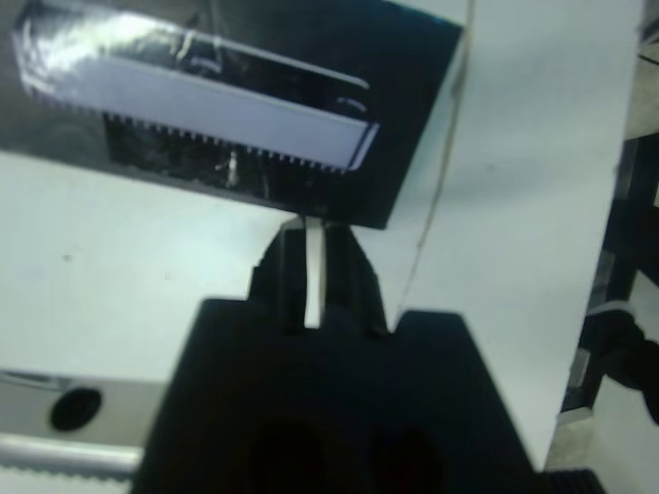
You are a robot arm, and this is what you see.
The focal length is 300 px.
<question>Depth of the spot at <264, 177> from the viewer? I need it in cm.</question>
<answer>~10.1 centimeters</answer>
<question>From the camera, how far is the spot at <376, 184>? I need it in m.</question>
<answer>~0.107 meters</answer>
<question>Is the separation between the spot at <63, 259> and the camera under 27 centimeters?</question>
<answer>yes</answer>
